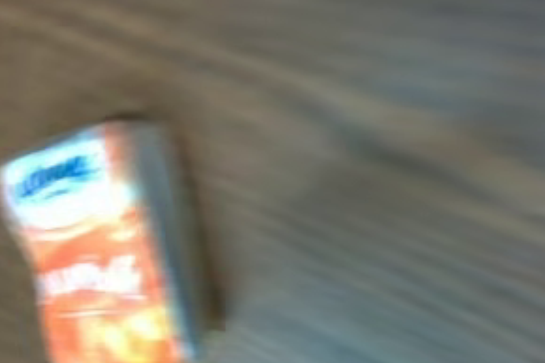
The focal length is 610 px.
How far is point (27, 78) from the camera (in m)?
0.205
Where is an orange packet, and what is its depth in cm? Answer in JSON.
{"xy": [81, 205], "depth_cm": 17.4}
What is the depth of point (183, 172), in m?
0.191
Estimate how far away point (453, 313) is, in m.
0.169
